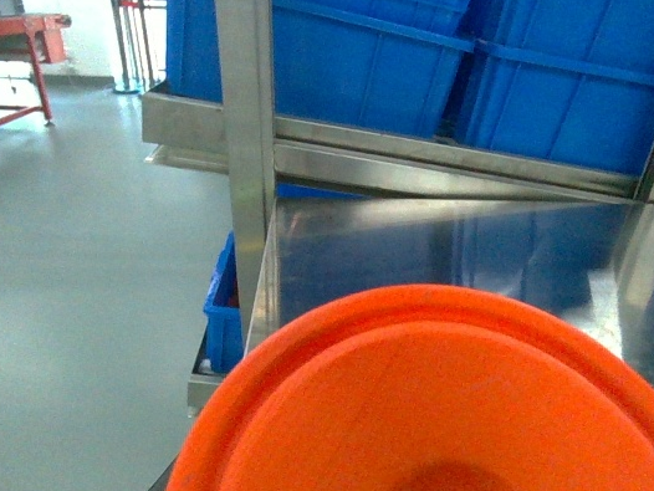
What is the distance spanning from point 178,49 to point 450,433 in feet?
2.625

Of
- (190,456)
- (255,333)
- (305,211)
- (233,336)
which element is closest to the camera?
(190,456)

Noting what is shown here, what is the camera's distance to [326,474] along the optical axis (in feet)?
0.253

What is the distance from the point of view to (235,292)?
1049mm

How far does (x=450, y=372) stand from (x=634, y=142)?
873mm

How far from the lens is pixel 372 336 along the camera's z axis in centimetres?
8.4

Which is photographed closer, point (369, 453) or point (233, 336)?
point (369, 453)

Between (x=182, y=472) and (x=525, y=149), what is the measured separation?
829 millimetres

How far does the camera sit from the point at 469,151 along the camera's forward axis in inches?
30.31

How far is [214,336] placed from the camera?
0.994m

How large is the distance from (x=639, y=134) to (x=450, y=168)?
30.9 centimetres

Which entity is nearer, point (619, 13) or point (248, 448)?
point (248, 448)

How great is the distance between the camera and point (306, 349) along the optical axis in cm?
8.6

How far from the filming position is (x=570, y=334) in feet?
0.274

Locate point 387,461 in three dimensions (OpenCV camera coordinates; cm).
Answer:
(1.0, 3.5, 8.0)

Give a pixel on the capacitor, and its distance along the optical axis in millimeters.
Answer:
(448, 450), 81 millimeters

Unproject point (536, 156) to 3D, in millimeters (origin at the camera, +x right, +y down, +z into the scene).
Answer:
(336, -144, 812)

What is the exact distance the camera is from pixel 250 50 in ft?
2.100
